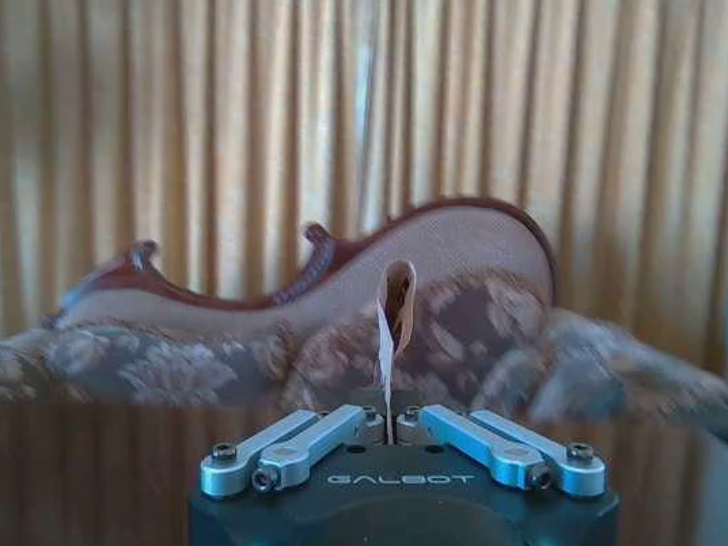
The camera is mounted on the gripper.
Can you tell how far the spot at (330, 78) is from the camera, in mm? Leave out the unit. 2180
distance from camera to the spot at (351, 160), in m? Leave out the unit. 2.236
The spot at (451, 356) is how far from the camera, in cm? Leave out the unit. 147.5
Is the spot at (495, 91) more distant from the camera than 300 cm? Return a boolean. false
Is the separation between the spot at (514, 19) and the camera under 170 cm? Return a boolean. false
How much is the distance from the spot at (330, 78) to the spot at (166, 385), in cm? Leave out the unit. 138.3
